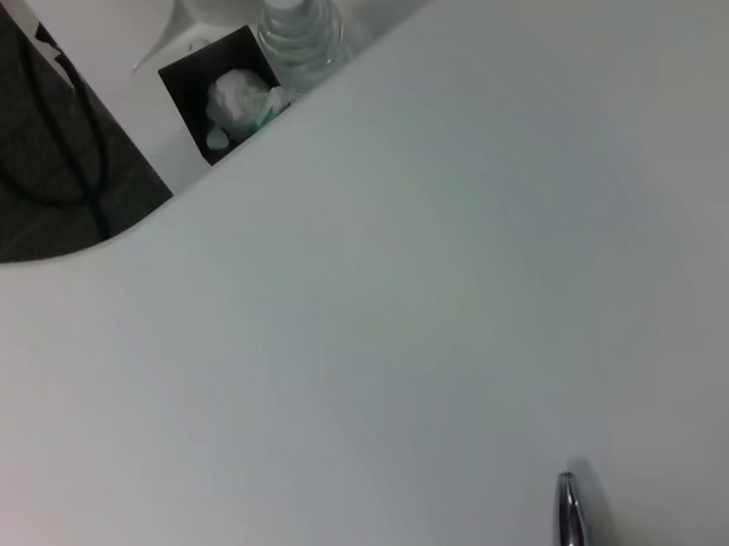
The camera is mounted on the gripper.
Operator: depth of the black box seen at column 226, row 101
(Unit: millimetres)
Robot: 631 millimetres
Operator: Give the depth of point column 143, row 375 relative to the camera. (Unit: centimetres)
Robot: 19.8 centimetres
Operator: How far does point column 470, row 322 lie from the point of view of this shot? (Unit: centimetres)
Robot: 19.5 centimetres
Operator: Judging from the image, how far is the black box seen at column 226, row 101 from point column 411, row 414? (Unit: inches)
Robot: 18.7 inches
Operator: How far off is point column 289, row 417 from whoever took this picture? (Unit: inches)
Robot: 7.7 inches
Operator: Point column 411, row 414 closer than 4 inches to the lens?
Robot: no
